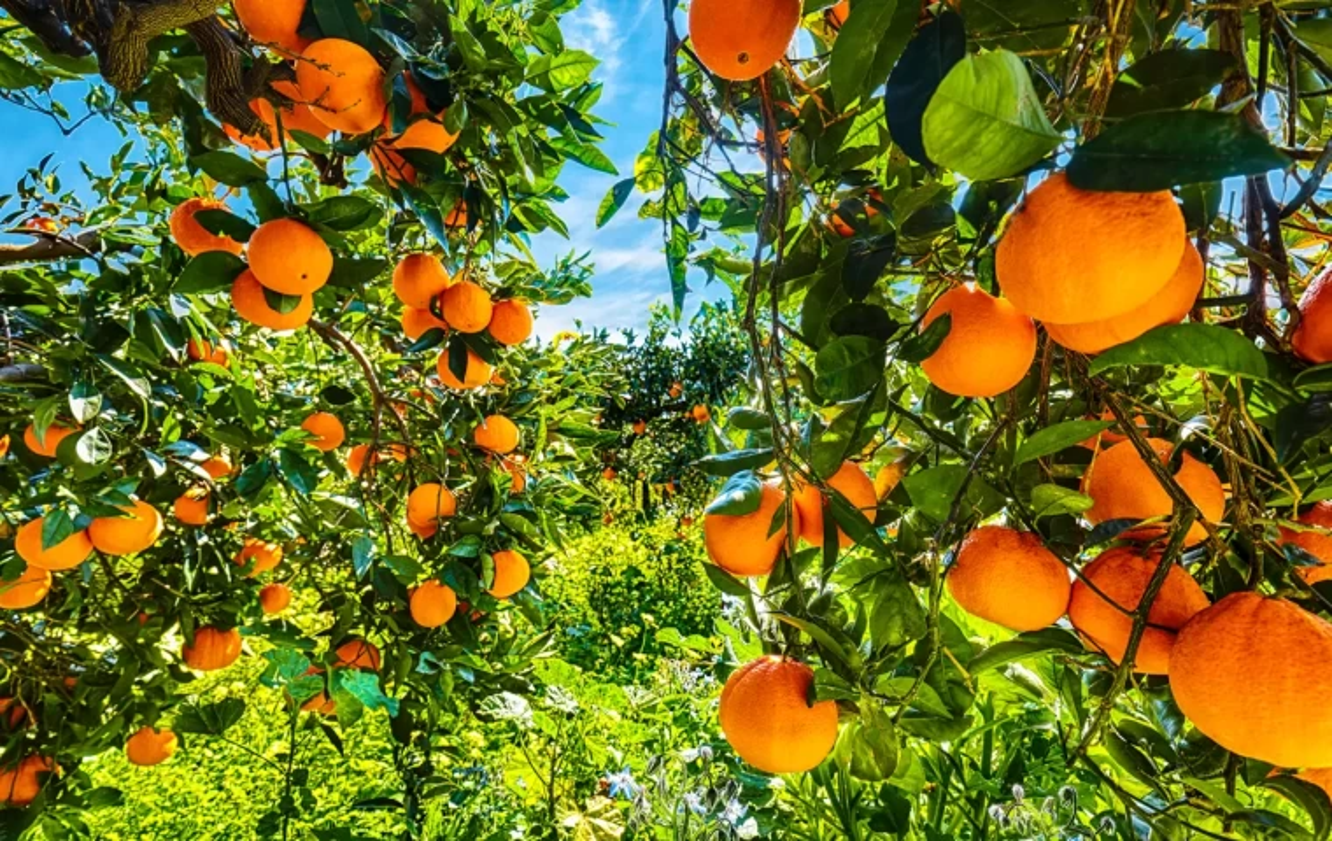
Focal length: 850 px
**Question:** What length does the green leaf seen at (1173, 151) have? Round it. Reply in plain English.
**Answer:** About 8 cm, I think.

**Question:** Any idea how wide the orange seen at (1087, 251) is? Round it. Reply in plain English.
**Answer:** Close to 8 cm.

